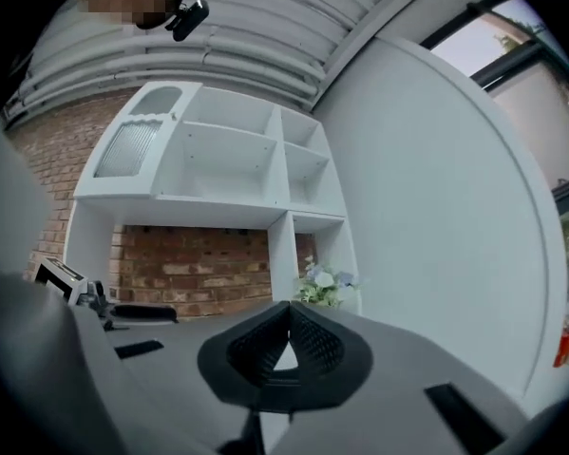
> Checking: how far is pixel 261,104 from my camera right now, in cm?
Approx. 63.0 centimetres
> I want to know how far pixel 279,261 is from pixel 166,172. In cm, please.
Approx. 49.8 centimetres
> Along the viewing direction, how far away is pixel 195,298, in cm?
Approx. 51.6 centimetres
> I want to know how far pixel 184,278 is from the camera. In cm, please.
Approx. 52.2 centimetres
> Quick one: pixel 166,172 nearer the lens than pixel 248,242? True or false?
True
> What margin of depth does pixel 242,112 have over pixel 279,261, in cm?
Approx. 13.8 centimetres
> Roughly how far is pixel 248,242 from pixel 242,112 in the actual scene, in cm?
Approx. 71.0 centimetres
